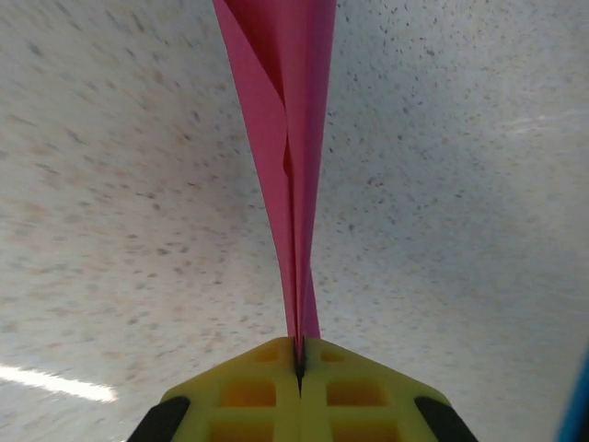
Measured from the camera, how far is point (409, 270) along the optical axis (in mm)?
253

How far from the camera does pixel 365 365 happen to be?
0.07m

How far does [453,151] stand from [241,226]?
0.17 metres

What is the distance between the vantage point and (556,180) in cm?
33.6

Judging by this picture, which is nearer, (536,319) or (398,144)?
(398,144)

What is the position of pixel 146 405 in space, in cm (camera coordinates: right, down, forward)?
(-7.2, 8.8, 17.3)

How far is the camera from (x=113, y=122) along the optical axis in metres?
0.15

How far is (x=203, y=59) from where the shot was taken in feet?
0.55

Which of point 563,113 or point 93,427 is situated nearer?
point 93,427

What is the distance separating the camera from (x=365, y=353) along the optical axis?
0.792 feet

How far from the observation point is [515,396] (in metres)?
0.35

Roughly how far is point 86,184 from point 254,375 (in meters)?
0.12

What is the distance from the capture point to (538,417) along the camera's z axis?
380 mm

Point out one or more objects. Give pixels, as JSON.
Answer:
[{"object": "paper", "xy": [285, 110]}]

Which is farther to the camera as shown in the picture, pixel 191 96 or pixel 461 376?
pixel 461 376

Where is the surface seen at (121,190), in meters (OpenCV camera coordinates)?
(-0.076, -0.015, 0.157)

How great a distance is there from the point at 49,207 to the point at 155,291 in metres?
0.06

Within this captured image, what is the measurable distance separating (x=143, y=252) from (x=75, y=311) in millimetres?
36
